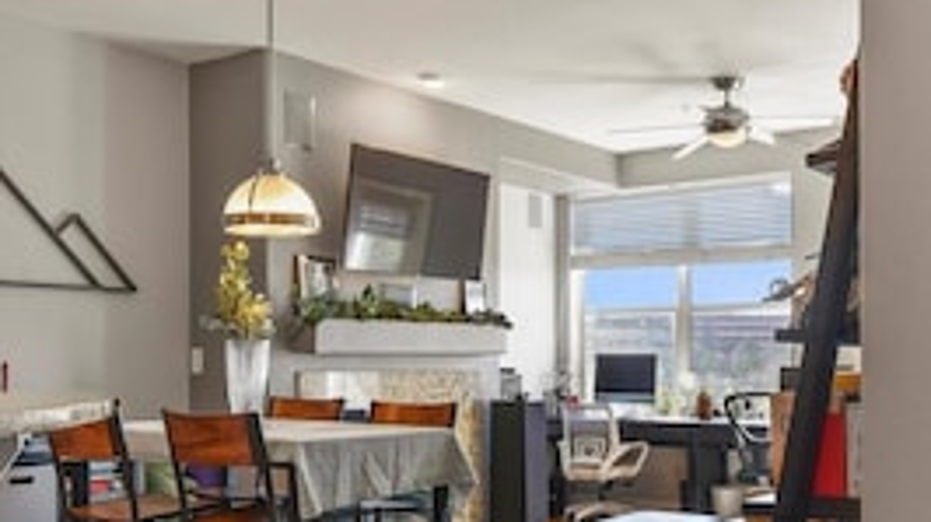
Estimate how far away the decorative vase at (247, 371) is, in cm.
498.8
